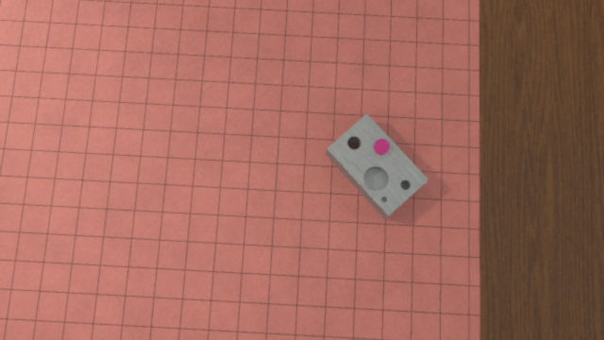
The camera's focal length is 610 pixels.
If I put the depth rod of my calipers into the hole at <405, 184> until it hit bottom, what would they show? 29 mm.
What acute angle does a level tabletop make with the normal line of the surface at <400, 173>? 90°.
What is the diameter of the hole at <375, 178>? 40 mm.
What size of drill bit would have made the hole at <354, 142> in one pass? 22 mm.
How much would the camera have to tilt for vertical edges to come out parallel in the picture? 79°.
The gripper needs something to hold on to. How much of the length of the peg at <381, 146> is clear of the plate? 8 mm.
